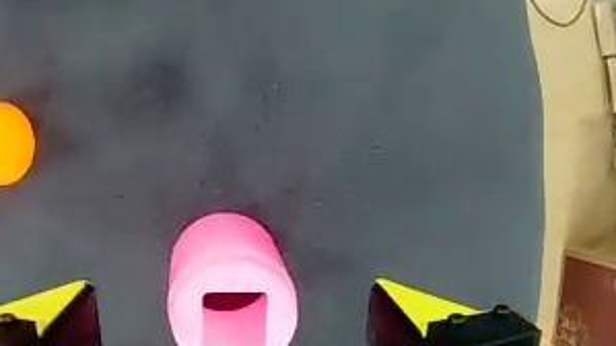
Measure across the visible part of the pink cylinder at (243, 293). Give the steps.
Actual span ≈ 3.2 cm
Endpoints: (167, 293), (295, 293)
Span in pixels = 295 - 167 = 128 px
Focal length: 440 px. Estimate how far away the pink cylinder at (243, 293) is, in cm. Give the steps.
Depth = focal length · actual span / span in pixels = 440 · 3.2 / 128 = 11.0 cm
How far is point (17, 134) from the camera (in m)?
0.142
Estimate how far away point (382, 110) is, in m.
0.164
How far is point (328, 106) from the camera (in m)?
0.163
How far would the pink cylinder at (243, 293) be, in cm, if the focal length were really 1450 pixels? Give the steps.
Depth = focal length · actual span / span in pixels = 1450 · 3.2 / 128 = 36.2 cm
